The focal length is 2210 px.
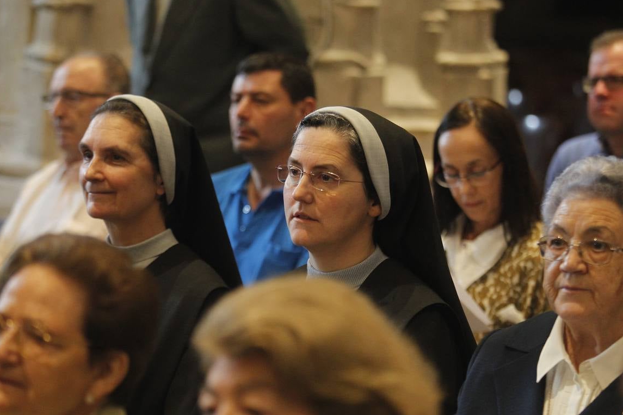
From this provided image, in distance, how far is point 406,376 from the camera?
3467 mm

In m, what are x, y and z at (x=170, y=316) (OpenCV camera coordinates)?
(-0.39, 0.31, 6.17)

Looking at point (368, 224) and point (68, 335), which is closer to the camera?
point (68, 335)

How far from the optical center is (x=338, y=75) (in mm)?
11877

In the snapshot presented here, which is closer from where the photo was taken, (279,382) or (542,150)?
(279,382)

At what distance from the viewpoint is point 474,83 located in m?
12.2

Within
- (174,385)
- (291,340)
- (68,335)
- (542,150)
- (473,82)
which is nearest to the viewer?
(291,340)

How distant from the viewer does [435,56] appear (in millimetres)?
12399

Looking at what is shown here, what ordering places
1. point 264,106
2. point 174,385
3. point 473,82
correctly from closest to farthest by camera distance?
1. point 174,385
2. point 264,106
3. point 473,82

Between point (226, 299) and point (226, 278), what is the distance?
3261 millimetres

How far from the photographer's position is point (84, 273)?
4.36 m

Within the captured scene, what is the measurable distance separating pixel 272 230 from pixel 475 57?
3738mm

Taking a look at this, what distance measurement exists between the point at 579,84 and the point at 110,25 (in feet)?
17.0

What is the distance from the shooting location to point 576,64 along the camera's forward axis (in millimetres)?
20401

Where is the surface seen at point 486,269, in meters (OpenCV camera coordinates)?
(0.61, 0.21, 7.66)

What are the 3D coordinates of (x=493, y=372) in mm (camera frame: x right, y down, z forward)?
(468, 425, 5684)

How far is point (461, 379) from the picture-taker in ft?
20.7

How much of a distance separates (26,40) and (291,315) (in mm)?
9921

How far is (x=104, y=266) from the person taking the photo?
438 centimetres

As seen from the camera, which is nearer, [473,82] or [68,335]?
[68,335]

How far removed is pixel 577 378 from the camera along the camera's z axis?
543cm

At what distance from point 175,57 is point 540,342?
5.59 metres

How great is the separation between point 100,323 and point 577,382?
60.8 inches
